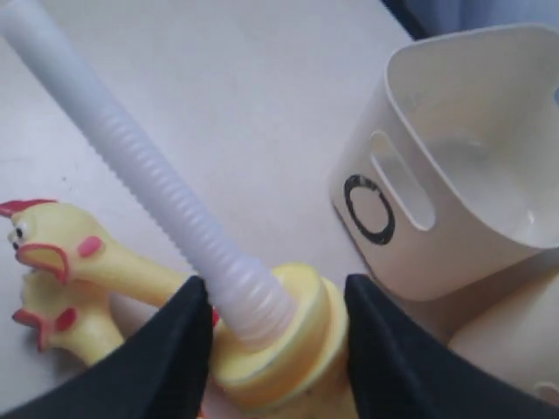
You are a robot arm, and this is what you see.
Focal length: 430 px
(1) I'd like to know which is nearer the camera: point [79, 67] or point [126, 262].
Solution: point [79, 67]
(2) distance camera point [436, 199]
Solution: ~284 millimetres
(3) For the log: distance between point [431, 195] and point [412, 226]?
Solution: ~36 millimetres
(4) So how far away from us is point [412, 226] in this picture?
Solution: ~315 millimetres
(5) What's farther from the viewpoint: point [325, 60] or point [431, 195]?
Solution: point [325, 60]
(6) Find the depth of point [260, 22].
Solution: ~534 millimetres
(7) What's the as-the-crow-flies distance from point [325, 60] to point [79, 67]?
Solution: ~456 millimetres
